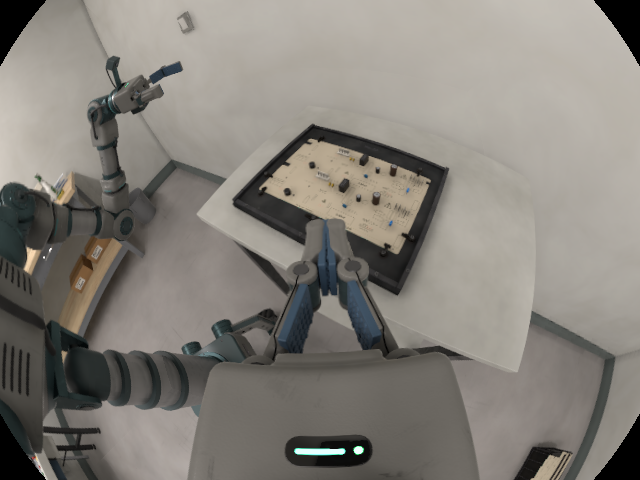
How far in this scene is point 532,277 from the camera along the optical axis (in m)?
0.248

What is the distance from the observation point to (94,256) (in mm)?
1083

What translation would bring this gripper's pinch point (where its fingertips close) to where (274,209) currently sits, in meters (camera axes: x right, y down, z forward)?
(-0.082, -0.056, 0.228)

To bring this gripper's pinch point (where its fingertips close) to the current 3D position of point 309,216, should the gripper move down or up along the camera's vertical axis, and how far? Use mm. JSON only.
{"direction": "up", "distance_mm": 41}

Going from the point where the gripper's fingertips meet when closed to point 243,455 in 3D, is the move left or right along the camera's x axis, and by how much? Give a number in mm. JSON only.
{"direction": "left", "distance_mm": 22}

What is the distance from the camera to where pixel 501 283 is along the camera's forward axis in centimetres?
25.7

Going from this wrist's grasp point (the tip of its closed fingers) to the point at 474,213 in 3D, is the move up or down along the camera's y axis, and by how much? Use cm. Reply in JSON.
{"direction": "up", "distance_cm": 5.2}

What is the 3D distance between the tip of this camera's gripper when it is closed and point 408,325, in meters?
0.196

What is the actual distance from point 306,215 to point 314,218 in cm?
1.6

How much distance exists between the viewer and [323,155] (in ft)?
1.374

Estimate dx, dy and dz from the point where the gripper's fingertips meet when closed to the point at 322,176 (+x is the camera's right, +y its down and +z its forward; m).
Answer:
(0.000, -0.119, 0.248)

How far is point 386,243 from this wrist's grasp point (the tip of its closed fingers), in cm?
19.0

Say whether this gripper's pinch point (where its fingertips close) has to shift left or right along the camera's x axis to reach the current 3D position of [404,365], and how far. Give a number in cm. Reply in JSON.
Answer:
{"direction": "right", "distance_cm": 1.8}

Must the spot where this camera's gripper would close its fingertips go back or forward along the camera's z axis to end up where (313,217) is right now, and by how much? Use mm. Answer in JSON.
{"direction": "forward", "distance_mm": 200}

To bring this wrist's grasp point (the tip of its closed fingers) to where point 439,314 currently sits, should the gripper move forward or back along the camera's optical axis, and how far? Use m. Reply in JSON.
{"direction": "forward", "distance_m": 0.120}

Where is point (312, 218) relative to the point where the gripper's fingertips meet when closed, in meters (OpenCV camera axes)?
(-0.016, -0.037, 0.200)

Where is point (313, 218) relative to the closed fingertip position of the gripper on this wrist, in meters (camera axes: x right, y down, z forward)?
(-0.014, -0.037, 0.199)

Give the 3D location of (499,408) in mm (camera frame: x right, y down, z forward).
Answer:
(949, 891, 627)
